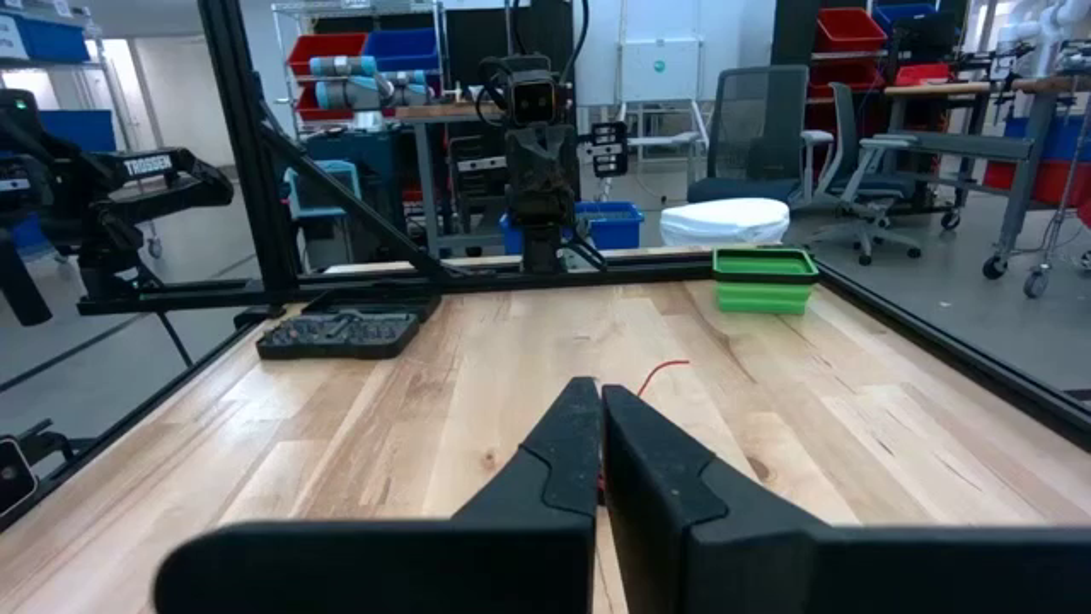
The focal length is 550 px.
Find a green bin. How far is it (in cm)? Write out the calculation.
Pixel: (762, 275)
Edge pixels: (716, 280), (817, 280)
Apparent size = 817 - 716 = 101 px
Actual size ≈ 10.6 cm
Distance from the camera = focal length × actual size / apparent size = 550 × 10.6 / 101 = 57.7 cm
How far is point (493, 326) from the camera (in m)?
0.637
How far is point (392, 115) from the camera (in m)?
2.423
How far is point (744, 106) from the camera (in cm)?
287.7
